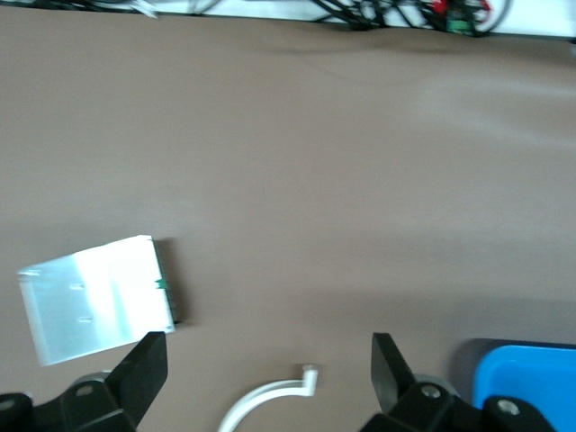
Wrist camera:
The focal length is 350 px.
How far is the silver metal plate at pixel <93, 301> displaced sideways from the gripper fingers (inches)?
From here, 7.3in left.
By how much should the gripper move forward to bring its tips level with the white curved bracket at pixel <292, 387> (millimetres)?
Something like 177mm.
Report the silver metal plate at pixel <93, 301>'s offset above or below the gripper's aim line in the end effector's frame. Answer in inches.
It's 1.3in down in the gripper's frame.
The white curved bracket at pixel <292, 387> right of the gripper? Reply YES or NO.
YES.
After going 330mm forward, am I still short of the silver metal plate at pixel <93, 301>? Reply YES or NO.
NO.
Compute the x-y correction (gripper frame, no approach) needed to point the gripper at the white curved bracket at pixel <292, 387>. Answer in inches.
Move the gripper 0.5in right and 4.9in down.
